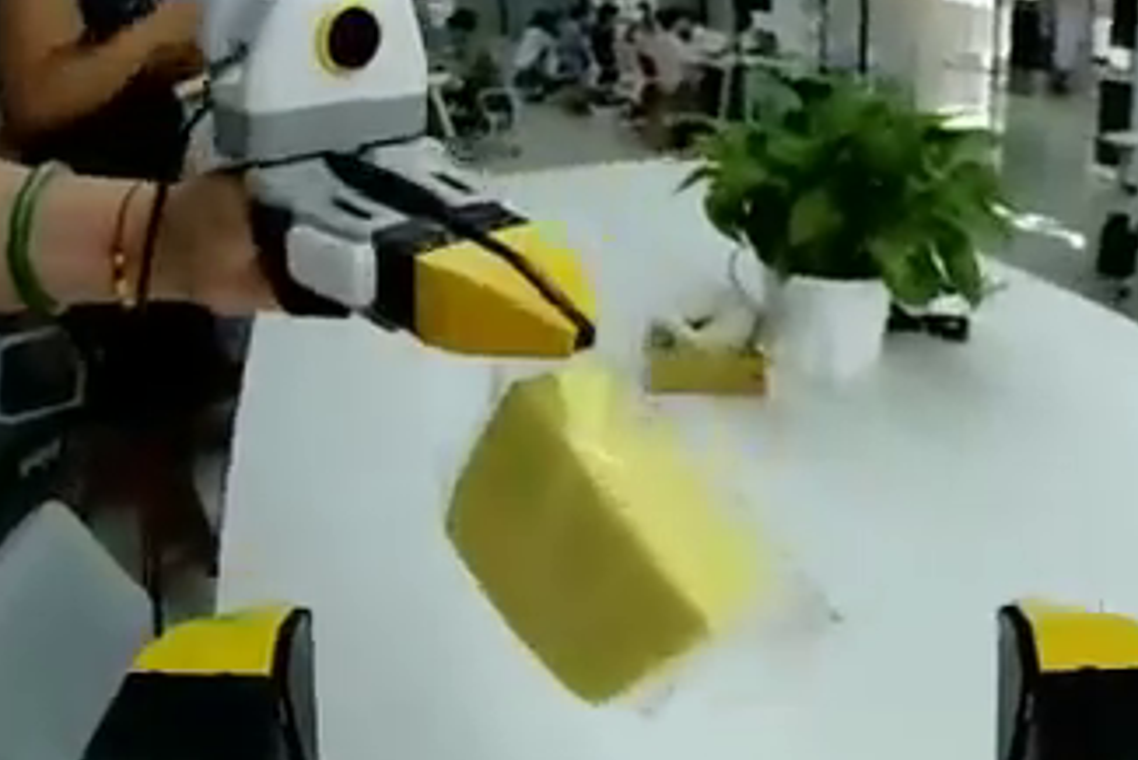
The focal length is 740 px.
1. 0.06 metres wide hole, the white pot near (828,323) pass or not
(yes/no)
No
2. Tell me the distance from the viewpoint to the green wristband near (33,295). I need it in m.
0.255 metres
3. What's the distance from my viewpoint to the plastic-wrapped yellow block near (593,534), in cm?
18.7 centimetres
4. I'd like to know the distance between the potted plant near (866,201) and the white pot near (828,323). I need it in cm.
14.4 centimetres
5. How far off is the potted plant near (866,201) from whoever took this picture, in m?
0.722 metres
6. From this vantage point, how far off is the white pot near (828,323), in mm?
786 millimetres
